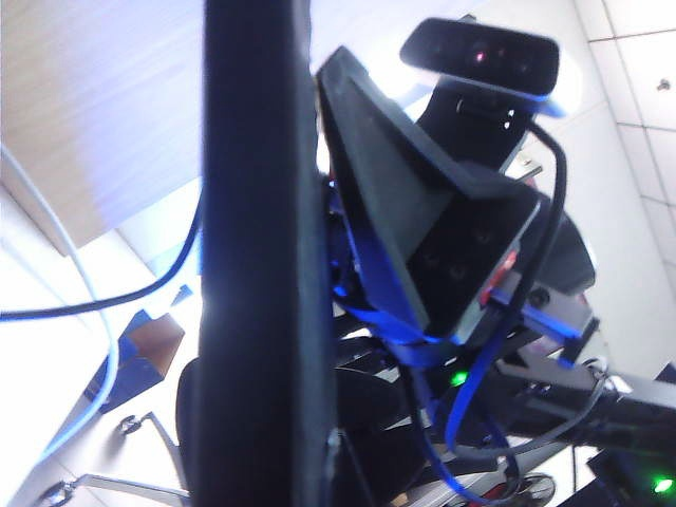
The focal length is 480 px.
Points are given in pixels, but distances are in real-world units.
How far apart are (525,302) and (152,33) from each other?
0.38 metres

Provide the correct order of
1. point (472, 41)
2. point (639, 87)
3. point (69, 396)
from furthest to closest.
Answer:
point (639, 87)
point (69, 396)
point (472, 41)

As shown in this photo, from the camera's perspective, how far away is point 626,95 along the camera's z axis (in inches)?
164.69

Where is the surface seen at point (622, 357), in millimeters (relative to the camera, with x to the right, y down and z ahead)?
(2835, 1058, 4959)

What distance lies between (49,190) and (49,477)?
1.24 metres

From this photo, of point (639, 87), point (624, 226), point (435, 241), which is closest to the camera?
point (435, 241)

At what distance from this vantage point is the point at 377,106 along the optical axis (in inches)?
4.87

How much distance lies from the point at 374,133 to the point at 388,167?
13mm

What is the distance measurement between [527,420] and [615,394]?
0.284 ft

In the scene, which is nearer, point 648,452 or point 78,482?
point 648,452

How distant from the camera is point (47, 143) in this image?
16.57 inches

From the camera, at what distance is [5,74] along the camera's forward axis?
39.9 cm

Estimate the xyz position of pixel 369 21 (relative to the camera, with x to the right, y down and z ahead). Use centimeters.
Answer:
(1.9, -20.3, 41.9)

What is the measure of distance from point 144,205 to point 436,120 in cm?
33.1

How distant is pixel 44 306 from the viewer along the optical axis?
0.40 metres

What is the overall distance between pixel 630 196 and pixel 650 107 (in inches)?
35.10

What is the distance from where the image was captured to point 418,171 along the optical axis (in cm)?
14.3

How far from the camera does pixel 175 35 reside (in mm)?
404

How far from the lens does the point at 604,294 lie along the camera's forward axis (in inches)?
187.54

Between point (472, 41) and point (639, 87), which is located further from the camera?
point (639, 87)

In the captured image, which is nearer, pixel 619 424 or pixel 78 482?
pixel 619 424

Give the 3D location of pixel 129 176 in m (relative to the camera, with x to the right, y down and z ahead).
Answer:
(-0.198, -0.071, 0.439)

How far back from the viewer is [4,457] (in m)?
0.29
